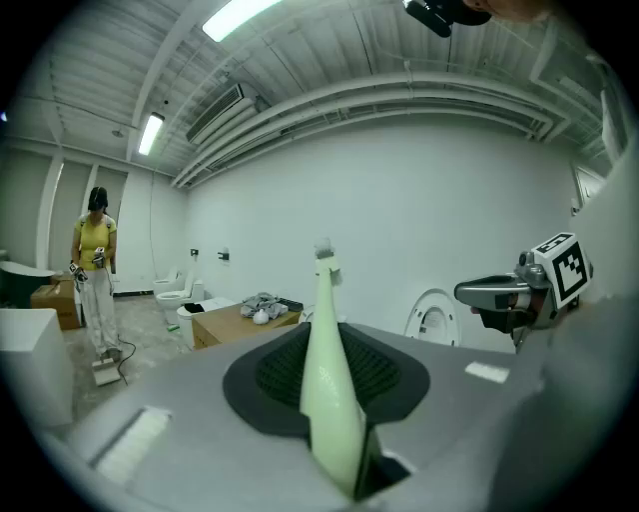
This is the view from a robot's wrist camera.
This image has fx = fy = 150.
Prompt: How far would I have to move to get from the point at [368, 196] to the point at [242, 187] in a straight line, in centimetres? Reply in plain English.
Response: Straight-line distance, the point at [368, 196] to the point at [242, 187]: 165.5 centimetres.

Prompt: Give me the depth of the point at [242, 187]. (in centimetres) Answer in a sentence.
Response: In camera coordinates, the point at [242, 187] has a depth of 181.6 centimetres.

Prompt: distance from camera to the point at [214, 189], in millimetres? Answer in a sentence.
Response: The point at [214, 189] lies at roughly 2119 millimetres from the camera.

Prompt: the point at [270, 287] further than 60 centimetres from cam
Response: Yes

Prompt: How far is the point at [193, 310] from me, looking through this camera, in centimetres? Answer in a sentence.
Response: The point at [193, 310] appears at a camera distance of 125.6 centimetres.

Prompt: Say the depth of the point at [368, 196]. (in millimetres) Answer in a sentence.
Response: The point at [368, 196] has a depth from the camera of 1196 millimetres.

